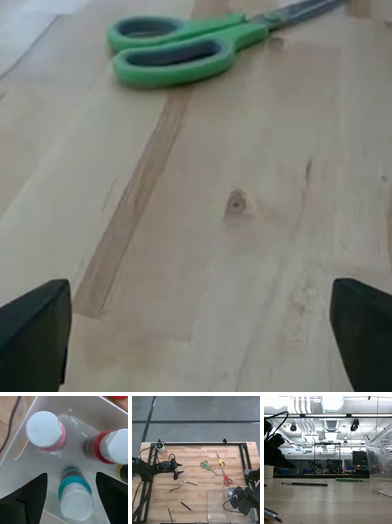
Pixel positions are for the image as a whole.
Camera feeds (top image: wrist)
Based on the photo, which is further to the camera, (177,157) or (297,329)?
(177,157)

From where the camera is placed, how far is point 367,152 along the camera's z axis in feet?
0.773

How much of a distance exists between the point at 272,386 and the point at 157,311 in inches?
1.78

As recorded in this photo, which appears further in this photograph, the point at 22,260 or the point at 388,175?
the point at 388,175

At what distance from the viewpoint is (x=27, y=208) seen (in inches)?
7.92

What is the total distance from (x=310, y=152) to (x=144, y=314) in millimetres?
116

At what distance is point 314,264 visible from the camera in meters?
0.185

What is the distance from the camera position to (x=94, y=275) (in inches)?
6.99

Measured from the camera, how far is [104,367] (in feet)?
0.499

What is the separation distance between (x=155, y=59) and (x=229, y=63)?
4.2 centimetres

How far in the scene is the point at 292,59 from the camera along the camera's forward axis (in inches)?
11.69

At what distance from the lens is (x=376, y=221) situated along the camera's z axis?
20.3 centimetres

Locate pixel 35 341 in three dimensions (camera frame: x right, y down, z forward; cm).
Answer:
(-2.8, 2.5, 8.1)

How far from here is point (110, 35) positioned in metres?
0.292

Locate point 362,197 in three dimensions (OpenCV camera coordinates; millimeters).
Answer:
(71, 1, 213)

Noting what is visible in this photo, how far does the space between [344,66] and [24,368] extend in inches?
10.46

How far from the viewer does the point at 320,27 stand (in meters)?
0.327

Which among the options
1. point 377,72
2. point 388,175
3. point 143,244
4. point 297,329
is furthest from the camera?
point 377,72

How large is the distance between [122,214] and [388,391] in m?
0.133

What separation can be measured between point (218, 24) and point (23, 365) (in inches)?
10.58

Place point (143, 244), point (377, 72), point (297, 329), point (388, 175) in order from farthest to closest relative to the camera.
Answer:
point (377, 72)
point (388, 175)
point (143, 244)
point (297, 329)

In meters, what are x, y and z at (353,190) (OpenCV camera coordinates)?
(0.068, -0.002, 0.216)
